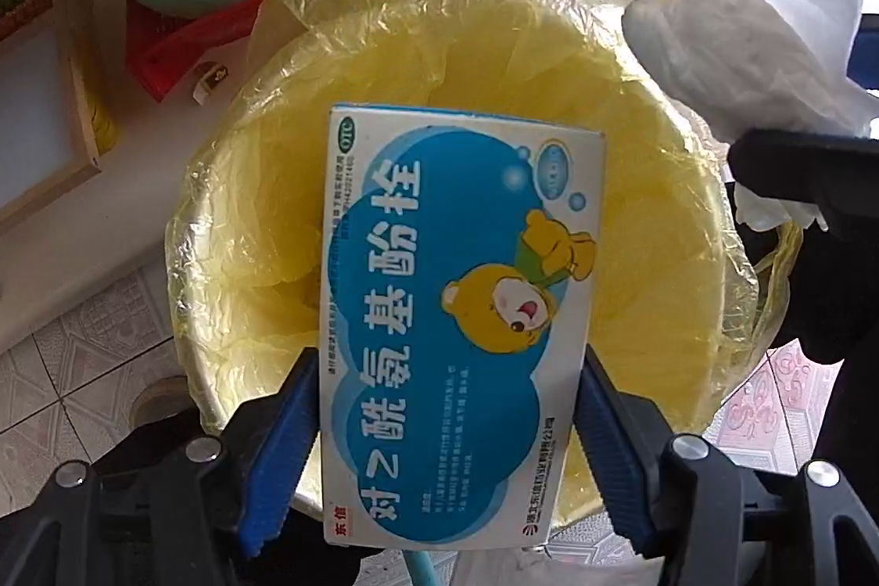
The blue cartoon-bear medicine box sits 9.8 centimeters from the camera.
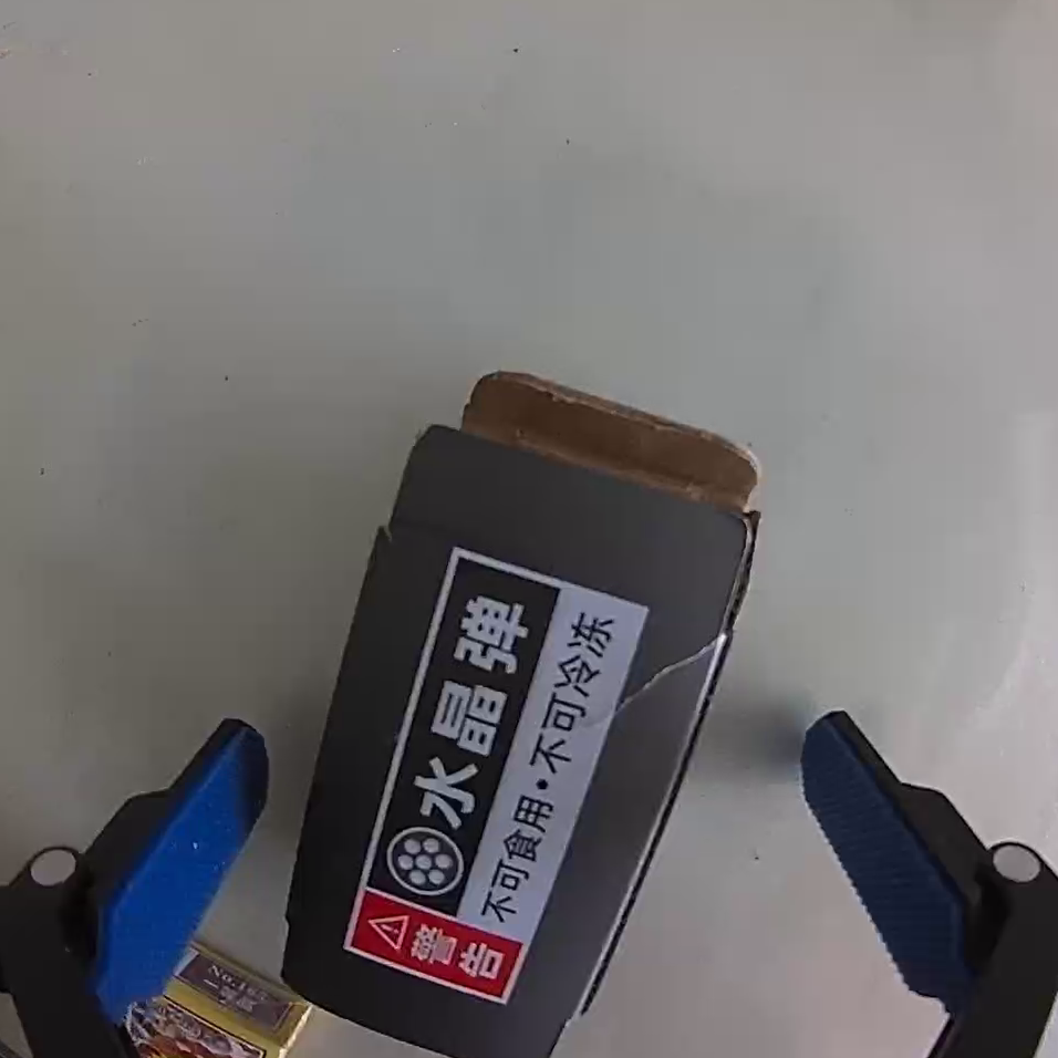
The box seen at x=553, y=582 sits 9.2 centimeters from the camera.
